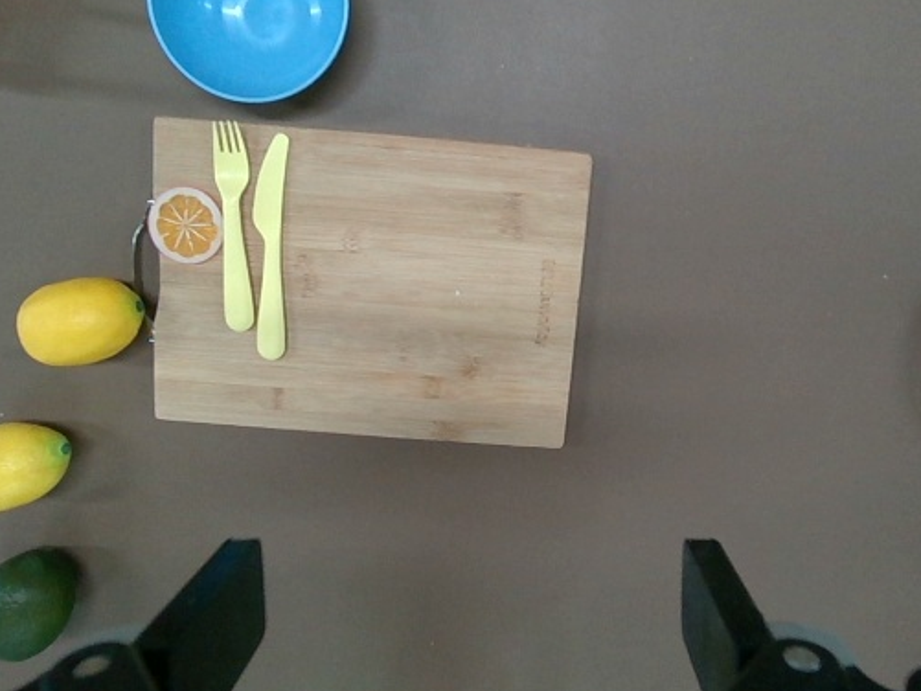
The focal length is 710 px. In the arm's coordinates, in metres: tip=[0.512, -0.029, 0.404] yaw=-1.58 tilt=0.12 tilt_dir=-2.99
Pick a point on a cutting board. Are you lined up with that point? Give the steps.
Cutting board: at (432, 250)
Spot straight below the gripper: (495, 261)
Offset right in the image ≈ -0.048 m
Offset up in the image ≈ 0.010 m
Image right, in the arm's axes = (cos(yaw), sin(yaw)) = (cos(-1.58), sin(-1.58)) = (-0.009, -1.000)
Image up, in the arm's axes = (-sin(yaw), cos(yaw)) = (1.000, -0.009)
Move = offset right * image right + offset up * image up = -0.048 * (-0.009, -1.000) + 0.010 * (1.000, -0.009) = (0.010, 0.048) m
Target = tip + move = (0.512, -0.029) + (0.010, 0.048) = (0.522, 0.019) m
Length of the move = sqrt(0.010^2 + 0.048^2) = 0.049 m
Lined up (within 0.02 m)? 0.049 >= 0.02, so no
